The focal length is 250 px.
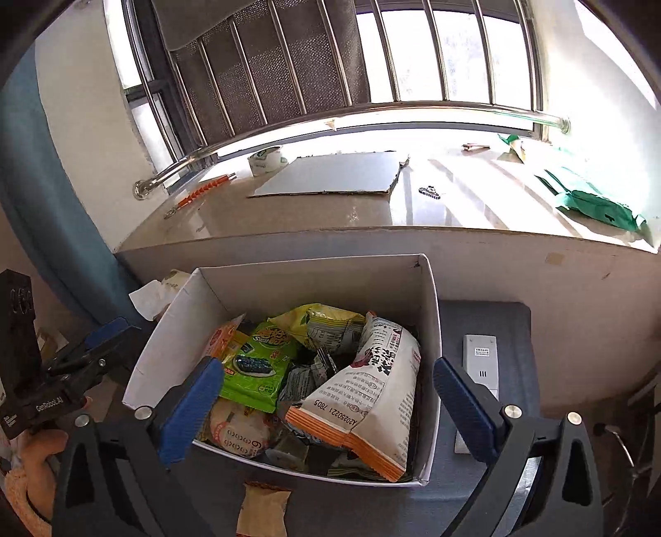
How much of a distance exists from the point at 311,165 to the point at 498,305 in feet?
1.47

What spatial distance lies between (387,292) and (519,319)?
209mm

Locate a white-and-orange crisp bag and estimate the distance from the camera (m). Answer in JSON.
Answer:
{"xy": [372, 388], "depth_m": 0.149}

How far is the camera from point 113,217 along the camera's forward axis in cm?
51.7

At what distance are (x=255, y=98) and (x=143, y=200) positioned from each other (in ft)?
1.53

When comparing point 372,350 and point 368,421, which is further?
point 372,350

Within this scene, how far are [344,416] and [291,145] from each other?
2.651 feet

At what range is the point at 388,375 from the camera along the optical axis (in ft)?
0.53

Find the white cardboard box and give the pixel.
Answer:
[430,331]

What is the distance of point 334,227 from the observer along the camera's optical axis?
1.015ft

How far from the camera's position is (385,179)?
0.37m

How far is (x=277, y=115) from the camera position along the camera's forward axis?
2.008 feet

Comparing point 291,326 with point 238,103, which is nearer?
point 291,326

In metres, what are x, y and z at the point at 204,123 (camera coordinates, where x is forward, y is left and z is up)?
(0.658, 0.409, 0.546)

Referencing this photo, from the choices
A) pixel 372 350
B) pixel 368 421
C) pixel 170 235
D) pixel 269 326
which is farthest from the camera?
pixel 170 235

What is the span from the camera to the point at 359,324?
26.4cm

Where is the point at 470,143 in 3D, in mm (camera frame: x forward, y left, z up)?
(472, -352, 346)

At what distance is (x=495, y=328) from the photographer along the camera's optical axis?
283 mm

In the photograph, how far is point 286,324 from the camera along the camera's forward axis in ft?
0.92
